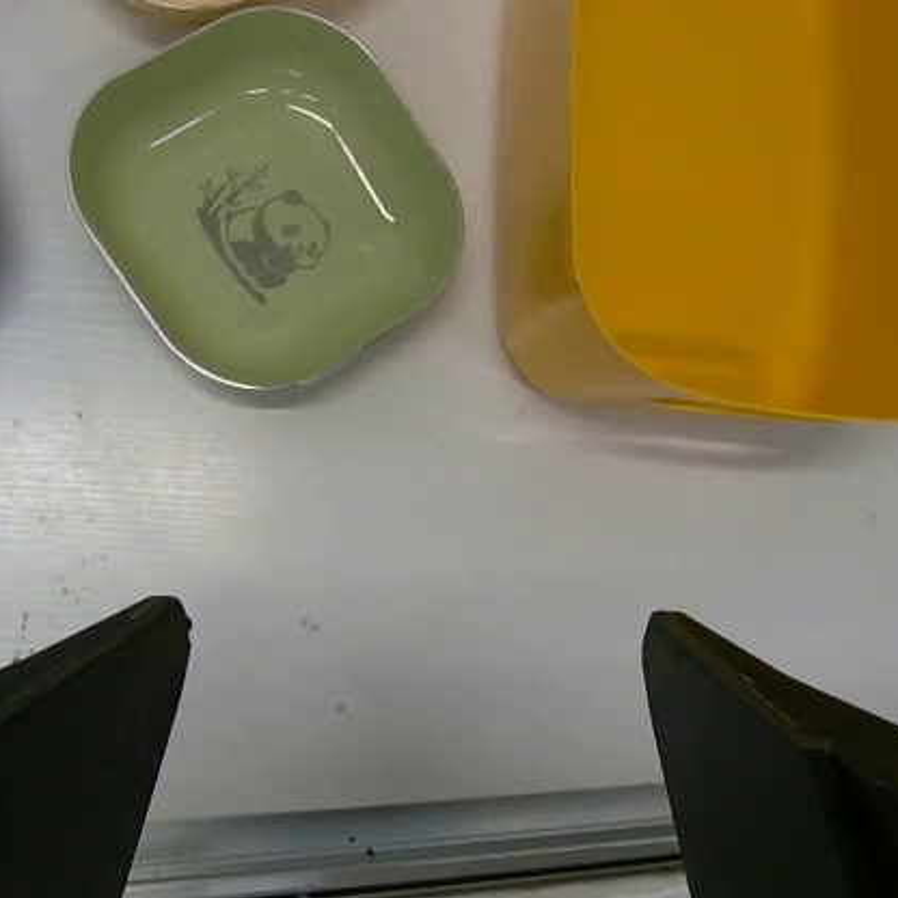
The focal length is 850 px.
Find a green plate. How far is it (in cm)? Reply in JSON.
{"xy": [260, 184], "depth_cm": 37.7}
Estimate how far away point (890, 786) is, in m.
0.070
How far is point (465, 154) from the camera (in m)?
0.403
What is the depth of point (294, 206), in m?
0.381
